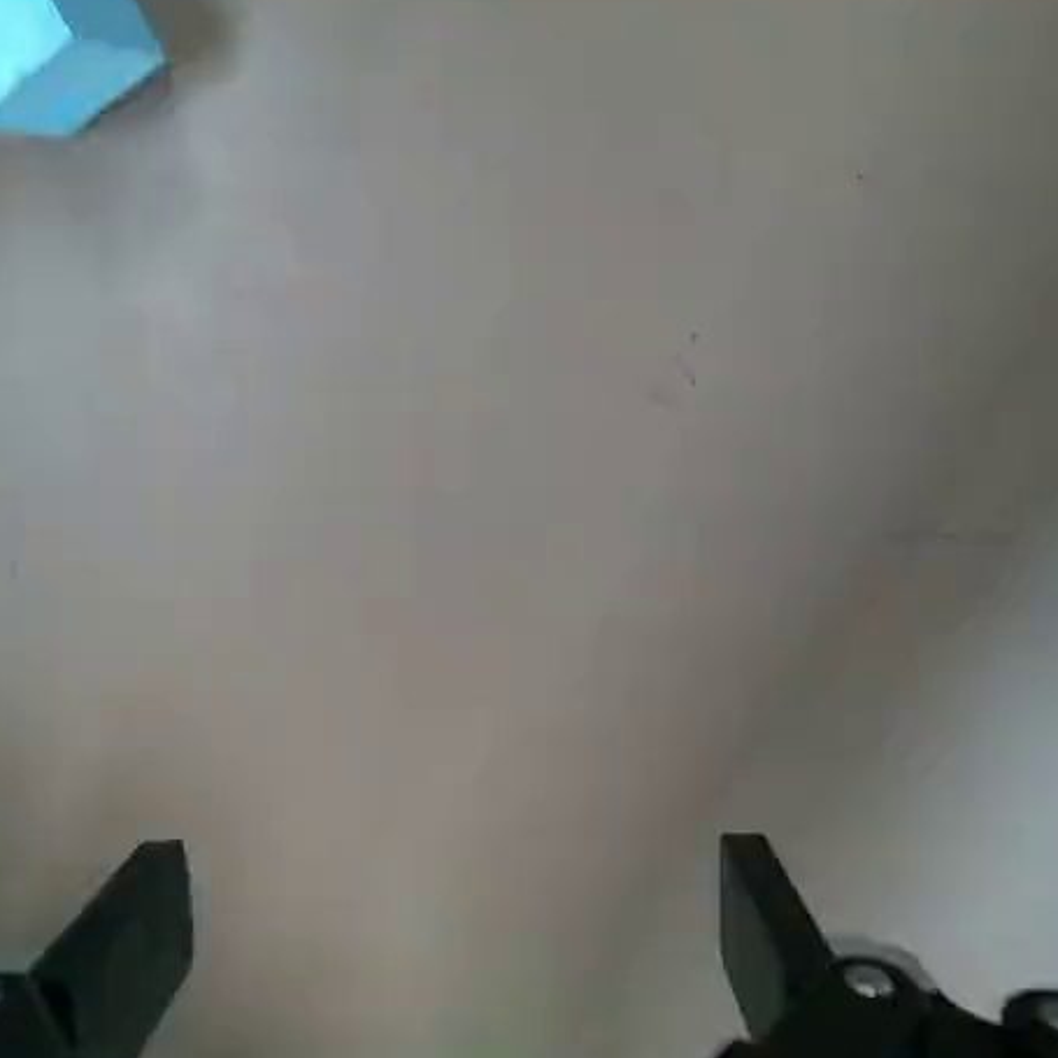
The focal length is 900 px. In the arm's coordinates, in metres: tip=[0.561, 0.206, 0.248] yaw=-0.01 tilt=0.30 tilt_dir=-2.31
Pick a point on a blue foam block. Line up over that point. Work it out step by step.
Blue foam block: pixel (26, 47)
Where the gripper would land: (611, 466)
Gap right in the image ≈ -0.202 m
Gap up in the image ≈ 0.158 m
Image right, in the arm's axes = (cos(yaw), sin(yaw)) = (cos(-0.01), sin(-0.01)) = (1.000, -0.010)
Image up, in the arm's axes = (-sin(yaw), cos(yaw)) = (0.010, 1.000)
Move = gap right × image right + gap up × image up = -0.202 × (1.000, -0.010) + 0.158 × (0.010, 1.000) = (-0.200, 0.160) m
Goal = tip + move = (0.561, 0.206) + (-0.200, 0.160) = (0.361, 0.366) m
Length of the move = √((-0.200)² + 0.160²) = 0.256 m
Lined up before the move (within 0.02 m)? 0.256 ≥ 0.02, so no
